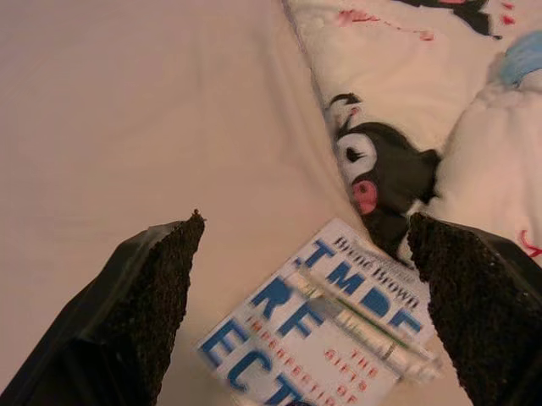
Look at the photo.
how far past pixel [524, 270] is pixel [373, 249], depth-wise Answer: 278 millimeters
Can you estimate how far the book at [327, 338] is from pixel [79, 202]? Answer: 289 millimeters
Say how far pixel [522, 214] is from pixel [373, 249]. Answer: 131 millimeters
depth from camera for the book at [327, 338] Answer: 299 millimeters
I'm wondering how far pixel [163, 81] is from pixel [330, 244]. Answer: 325 millimeters
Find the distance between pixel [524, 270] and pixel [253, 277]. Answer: 281 millimeters
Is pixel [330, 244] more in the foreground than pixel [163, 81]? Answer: yes
